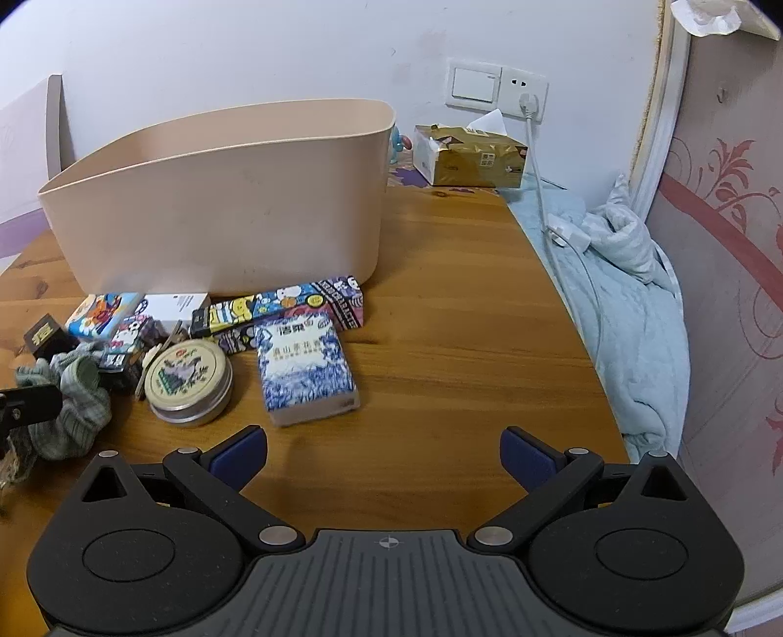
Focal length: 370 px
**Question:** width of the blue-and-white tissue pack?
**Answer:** roughly 0.045 m

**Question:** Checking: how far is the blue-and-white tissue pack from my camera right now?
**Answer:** Maybe 0.180 m.

